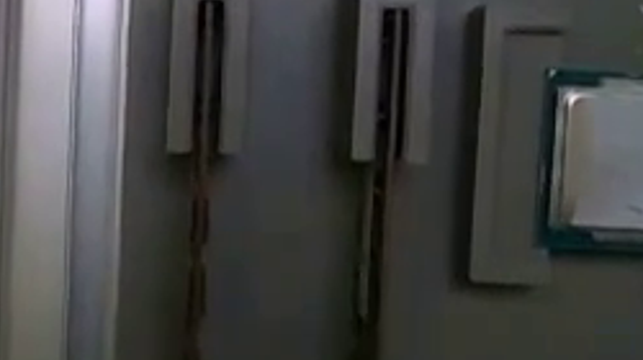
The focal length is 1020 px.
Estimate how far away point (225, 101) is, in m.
0.200
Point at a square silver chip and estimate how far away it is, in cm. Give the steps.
Location: (631, 140)
Opposite edges: (626, 234), (633, 80)
Apparent size = √((633 - 626)² + (234 - 80)²) = 154 px
Actual size ≈ 3.2 cm
Distance = focal length · actual size / apparent size = 1020 · 3.2 / 154 = 21.2 cm
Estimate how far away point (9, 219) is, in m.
0.226
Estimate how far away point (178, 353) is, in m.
0.219
